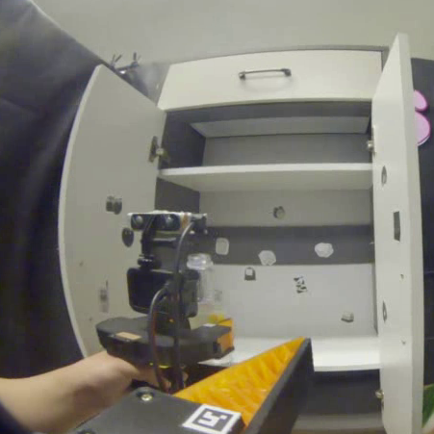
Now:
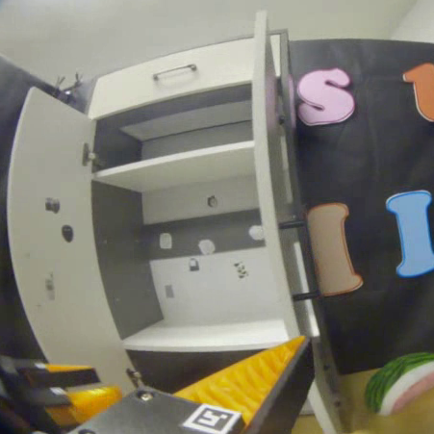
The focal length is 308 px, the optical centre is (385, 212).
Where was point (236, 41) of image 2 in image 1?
[336, 51]
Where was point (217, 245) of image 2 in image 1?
[278, 257]
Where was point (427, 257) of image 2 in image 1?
out of view
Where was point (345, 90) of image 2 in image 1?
[423, 115]
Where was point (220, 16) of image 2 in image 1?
[281, 14]
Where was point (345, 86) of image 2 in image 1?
[423, 110]
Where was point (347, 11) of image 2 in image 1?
[408, 25]
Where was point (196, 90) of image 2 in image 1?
[292, 99]
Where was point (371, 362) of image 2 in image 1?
hidden
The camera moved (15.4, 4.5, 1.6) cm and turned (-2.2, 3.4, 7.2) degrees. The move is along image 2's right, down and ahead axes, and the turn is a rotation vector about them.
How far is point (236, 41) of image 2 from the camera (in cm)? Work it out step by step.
Match in image 1: (336, 51)
Lens distortion: too large to triangulate
Depth: about 56.9 cm
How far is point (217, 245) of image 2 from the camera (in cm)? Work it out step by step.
Match in image 1: (278, 257)
Lens distortion: too large to triangulate
Depth: about 77.5 cm
